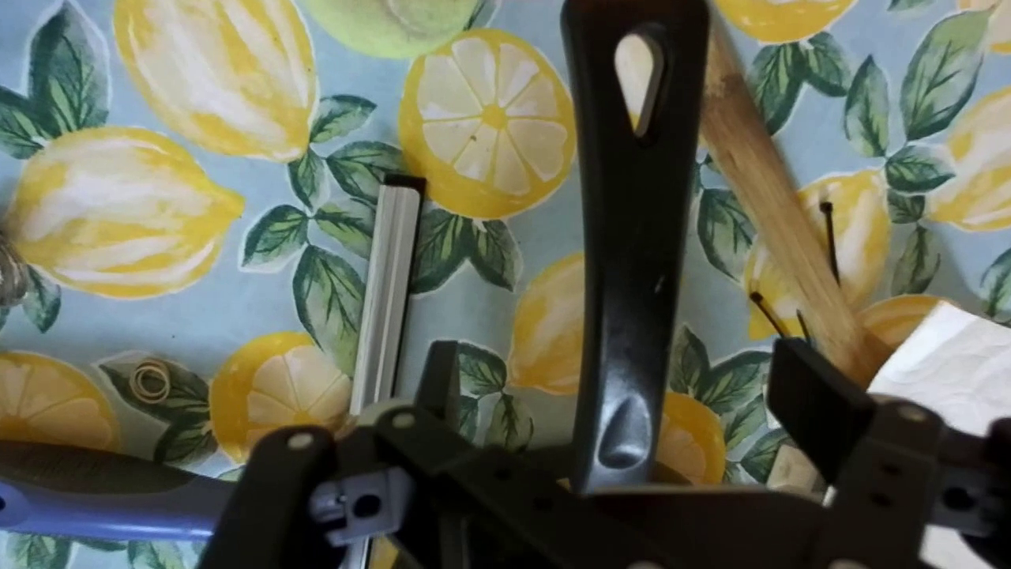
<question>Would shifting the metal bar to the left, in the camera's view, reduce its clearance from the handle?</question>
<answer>no</answer>
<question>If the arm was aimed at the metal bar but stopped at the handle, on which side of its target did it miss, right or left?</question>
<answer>right</answer>
